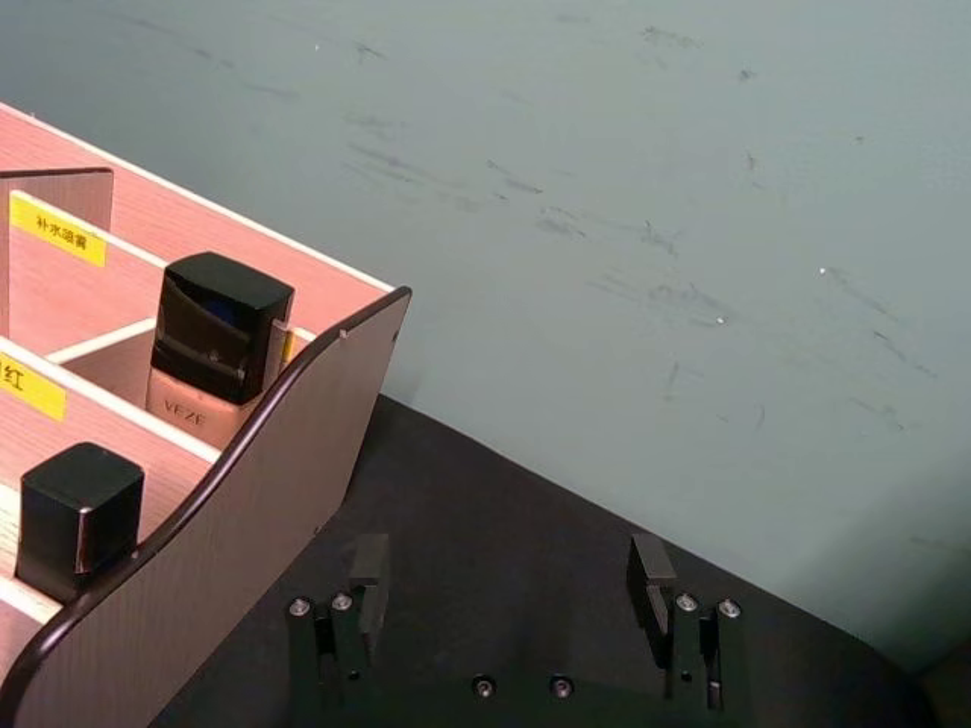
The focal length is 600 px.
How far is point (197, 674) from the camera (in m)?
0.231
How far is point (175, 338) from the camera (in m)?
0.206
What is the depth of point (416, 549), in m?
0.324
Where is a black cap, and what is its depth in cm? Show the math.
Location: (223, 310)
Opposite edges: (208, 392), (233, 259)
Apparent size = √((233 - 208)² + (392 - 259)²) = 135 px
Real size ≈ 4.8 cm
Distance from the camera = focal length · real size / apparent size = 600 · 4.8 / 135 = 21.3 cm
